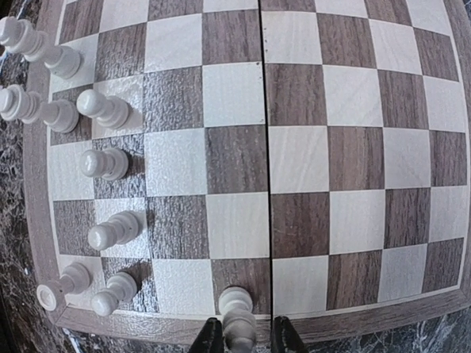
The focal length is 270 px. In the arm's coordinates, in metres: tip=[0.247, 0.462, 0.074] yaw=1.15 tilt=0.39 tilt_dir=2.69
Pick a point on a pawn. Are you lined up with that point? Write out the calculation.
Pawn: at (109, 110)
Where the gripper would land: (247, 329)
Error right in the image ≈ -0.061 m
Error up in the image ≈ 0.088 m
Image right, in the arm's axes = (cos(yaw), sin(yaw)) = (cos(1.15), sin(1.15)) = (0.408, 0.913)
Image up, in the arm's axes = (-sin(yaw), cos(yaw)) = (-0.913, 0.408)
Move = error right × image right + error up × image up = -0.061 × (0.408, 0.913) + 0.088 × (-0.913, 0.408) = (-0.105, -0.020) m
Goal = tip + move = (0.247, 0.462) + (-0.105, -0.020) = (0.142, 0.442) m
Distance to move = √((-0.105)² + (-0.020)²) = 0.107 m
Lined up (within 0.02 m)? 0.107 ≥ 0.02, so no
